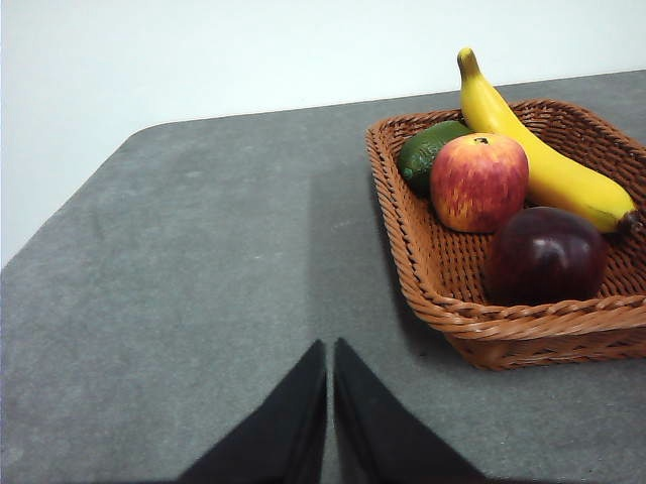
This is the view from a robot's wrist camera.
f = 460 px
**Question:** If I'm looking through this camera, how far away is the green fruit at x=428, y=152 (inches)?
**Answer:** 14.7 in

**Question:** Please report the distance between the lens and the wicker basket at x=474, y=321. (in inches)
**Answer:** 8.1 in

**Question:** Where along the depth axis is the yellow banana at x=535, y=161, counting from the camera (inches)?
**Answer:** 13.8 in

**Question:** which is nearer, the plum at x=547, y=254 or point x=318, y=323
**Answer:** the plum at x=547, y=254

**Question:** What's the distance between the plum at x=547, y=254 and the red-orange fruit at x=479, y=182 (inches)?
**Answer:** 3.4 in

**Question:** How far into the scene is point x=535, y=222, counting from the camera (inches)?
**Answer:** 10.0 in

